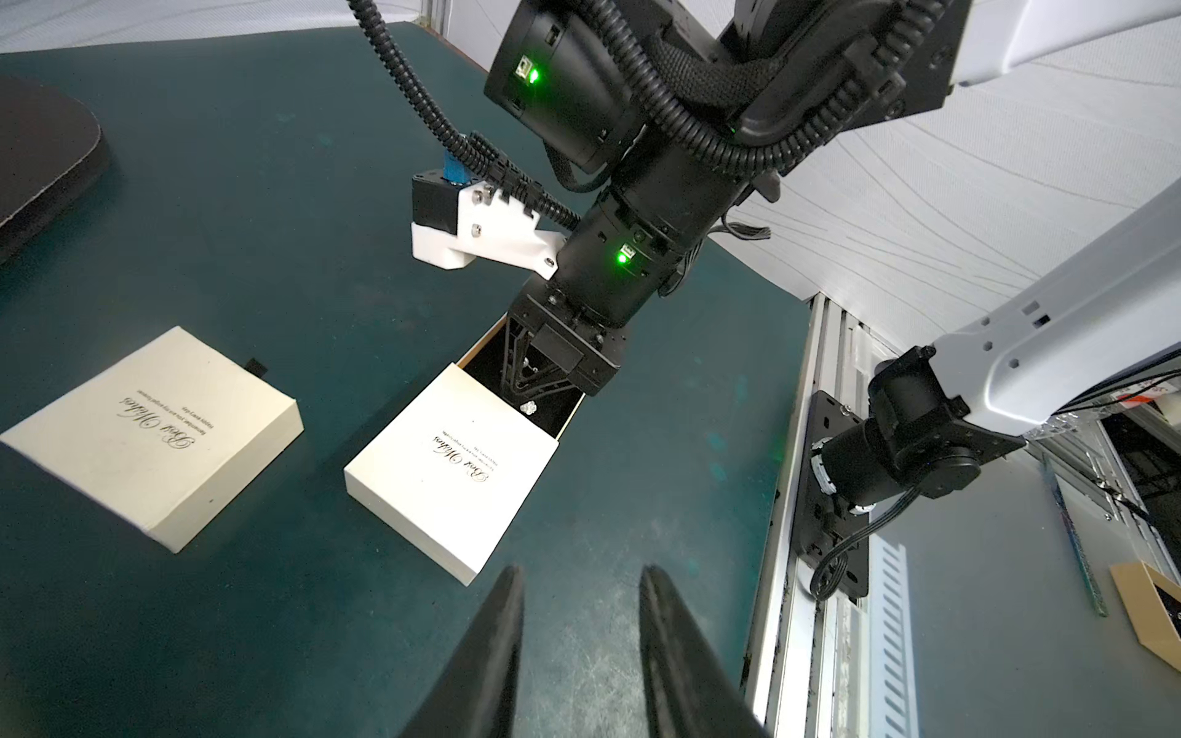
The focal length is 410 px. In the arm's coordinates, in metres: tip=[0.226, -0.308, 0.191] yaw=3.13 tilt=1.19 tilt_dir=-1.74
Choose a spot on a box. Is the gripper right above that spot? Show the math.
Box: pixel (166, 434)
Spot straight below the gripper: (468, 665)
Gap right in the image: about -0.165 m
Gap up in the image: about 0.080 m
Image right, in the arm's axes = (cos(yaw), sin(yaw)) = (cos(3.13), sin(3.13)) = (-1.000, 0.012)
Image up, in the arm's axes = (-sin(yaw), cos(yaw)) = (-0.012, -1.000)
Move = gap right * image right + gap up * image up = -0.165 * (-1.000, 0.012) + 0.080 * (-0.012, -1.000) = (0.164, -0.082) m
Target = tip + move = (0.226, -0.308) + (0.164, -0.082) = (0.390, -0.390) m
Distance to move = sqrt(0.164^2 + (-0.082)^2) = 0.183 m
Lined up (within 0.02 m)? 0.183 >= 0.02, so no
